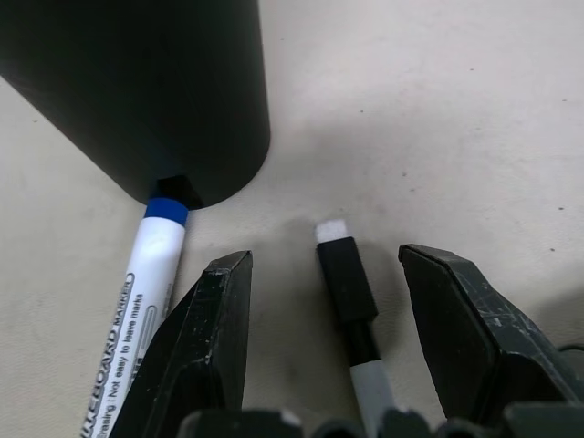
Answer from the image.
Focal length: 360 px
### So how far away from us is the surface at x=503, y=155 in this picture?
About 13.5 centimeters.

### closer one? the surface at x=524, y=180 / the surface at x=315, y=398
The surface at x=315, y=398.

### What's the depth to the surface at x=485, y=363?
About 6.1 centimeters.

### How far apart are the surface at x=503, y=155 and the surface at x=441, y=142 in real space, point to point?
About 2.3 centimeters.

